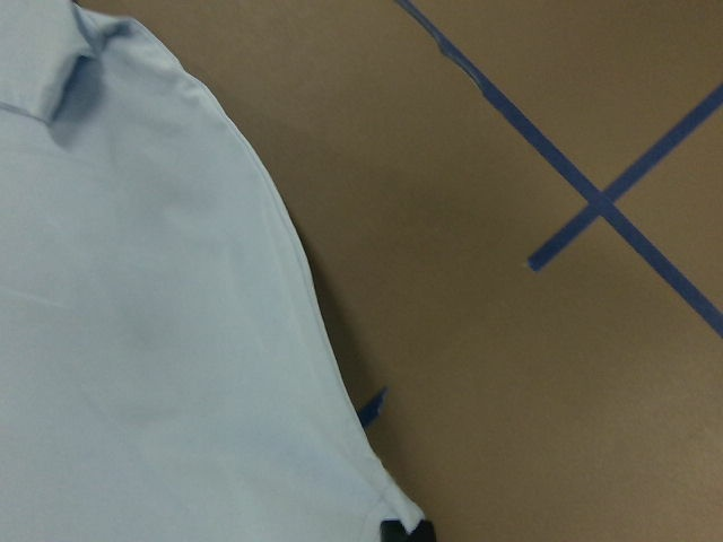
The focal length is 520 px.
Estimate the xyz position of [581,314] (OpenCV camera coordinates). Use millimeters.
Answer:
(132, 27, 316)

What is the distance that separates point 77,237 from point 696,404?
15.96 inches

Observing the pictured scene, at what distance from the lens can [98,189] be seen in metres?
0.359

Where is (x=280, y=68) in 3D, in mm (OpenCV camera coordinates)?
(-56, -138, 358)

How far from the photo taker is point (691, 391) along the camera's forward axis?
11.96 inches

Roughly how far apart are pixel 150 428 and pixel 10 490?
104mm

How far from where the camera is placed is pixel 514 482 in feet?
1.013

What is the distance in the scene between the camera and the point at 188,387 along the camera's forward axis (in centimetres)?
33.1

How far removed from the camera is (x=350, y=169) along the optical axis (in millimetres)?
344

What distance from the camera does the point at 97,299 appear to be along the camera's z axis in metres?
0.350

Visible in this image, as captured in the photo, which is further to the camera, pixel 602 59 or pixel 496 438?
pixel 602 59

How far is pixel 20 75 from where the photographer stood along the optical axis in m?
0.370

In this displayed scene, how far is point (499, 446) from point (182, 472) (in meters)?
0.196

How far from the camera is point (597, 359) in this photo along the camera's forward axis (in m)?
0.312

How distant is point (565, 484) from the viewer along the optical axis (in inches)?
12.02

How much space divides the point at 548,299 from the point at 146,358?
258mm

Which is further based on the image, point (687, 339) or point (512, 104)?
point (512, 104)

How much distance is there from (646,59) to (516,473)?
0.888 feet

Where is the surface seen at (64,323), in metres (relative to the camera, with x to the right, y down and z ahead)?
(-0.200, 0.036, 0.350)

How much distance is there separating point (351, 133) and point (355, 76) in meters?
0.040

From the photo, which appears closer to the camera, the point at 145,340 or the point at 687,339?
the point at 687,339
